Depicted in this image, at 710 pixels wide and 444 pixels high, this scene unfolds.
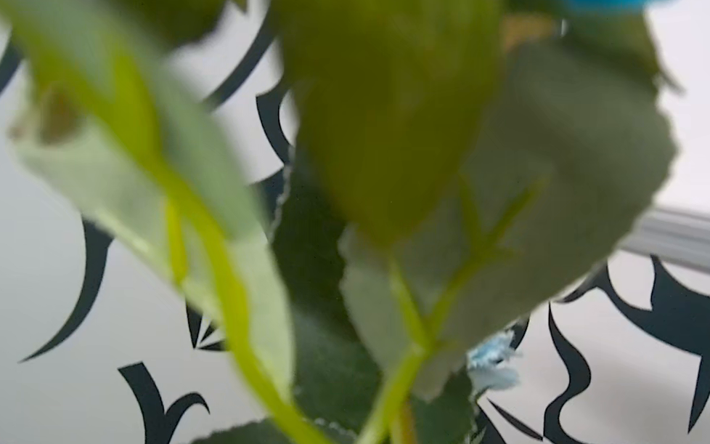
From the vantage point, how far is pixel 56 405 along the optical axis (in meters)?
0.47

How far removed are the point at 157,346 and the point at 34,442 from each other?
11.7 cm

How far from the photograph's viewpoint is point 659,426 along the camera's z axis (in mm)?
402

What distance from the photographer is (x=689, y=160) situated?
1.129 feet

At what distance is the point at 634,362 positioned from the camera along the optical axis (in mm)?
416

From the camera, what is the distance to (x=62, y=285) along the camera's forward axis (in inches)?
18.00

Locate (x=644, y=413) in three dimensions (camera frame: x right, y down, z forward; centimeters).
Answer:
(28.2, 17.4, 41.4)

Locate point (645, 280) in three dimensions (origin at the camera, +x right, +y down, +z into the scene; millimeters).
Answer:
(262, 48, 393)

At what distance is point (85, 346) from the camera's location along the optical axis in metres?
0.47

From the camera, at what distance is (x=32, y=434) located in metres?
0.46

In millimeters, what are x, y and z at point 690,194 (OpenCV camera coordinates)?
(266, -22, 346)

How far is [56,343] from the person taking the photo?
1.514 ft

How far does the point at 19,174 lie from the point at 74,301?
0.10 metres

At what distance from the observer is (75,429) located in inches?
18.78
